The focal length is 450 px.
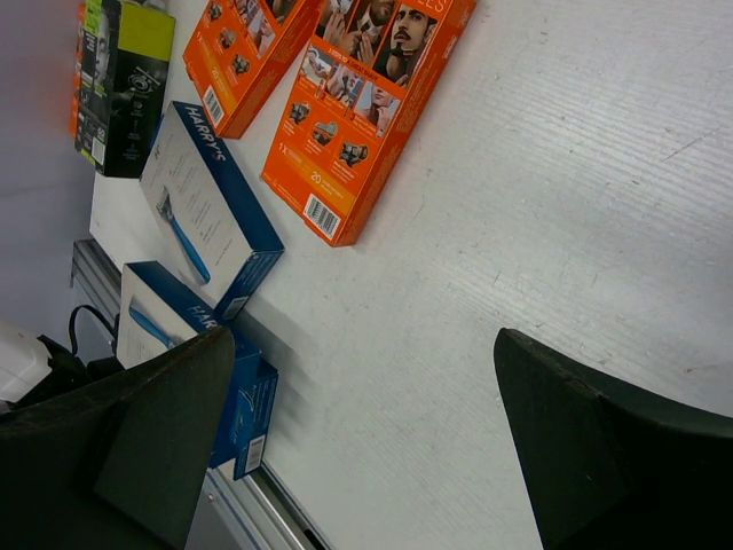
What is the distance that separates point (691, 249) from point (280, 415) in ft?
1.118

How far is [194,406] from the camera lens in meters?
0.116

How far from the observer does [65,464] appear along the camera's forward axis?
0.224 feet

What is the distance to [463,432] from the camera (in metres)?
0.289

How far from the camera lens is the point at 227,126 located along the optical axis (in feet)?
1.290

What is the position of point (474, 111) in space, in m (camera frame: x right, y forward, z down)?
(0.065, 0.264, -0.095)

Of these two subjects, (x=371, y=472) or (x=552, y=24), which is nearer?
(x=552, y=24)

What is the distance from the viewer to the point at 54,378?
0.488 m

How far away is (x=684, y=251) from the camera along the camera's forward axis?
0.667ft

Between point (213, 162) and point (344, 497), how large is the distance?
0.310 meters

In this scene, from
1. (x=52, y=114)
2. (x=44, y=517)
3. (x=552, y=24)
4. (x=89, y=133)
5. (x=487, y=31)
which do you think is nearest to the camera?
(x=44, y=517)

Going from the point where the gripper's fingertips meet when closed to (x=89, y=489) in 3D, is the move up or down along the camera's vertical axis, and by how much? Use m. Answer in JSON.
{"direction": "down", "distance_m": 0.017}

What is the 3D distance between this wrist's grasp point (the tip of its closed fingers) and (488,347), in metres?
0.147

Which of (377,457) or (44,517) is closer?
(44,517)

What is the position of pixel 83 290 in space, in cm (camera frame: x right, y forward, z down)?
(-46.4, 73.7, 2.8)

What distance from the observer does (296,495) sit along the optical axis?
0.410m

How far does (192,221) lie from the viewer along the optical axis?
417mm

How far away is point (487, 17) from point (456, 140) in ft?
0.225

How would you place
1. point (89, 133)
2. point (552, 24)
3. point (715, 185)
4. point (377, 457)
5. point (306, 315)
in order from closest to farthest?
1. point (715, 185)
2. point (552, 24)
3. point (377, 457)
4. point (306, 315)
5. point (89, 133)

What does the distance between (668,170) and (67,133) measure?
0.735 metres

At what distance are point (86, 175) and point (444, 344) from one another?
0.656 meters

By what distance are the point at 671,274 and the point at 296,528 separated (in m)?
0.378

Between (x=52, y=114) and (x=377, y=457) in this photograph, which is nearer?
(x=377, y=457)

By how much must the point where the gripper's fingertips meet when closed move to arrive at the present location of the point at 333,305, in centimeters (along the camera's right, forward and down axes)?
(-2.1, 20.6, 0.6)

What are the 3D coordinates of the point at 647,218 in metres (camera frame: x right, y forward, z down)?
(0.134, 0.211, -0.026)

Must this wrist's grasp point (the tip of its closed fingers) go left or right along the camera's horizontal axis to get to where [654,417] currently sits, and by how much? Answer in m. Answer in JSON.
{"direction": "right", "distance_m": 0.050}

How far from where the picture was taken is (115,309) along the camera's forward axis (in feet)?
2.132
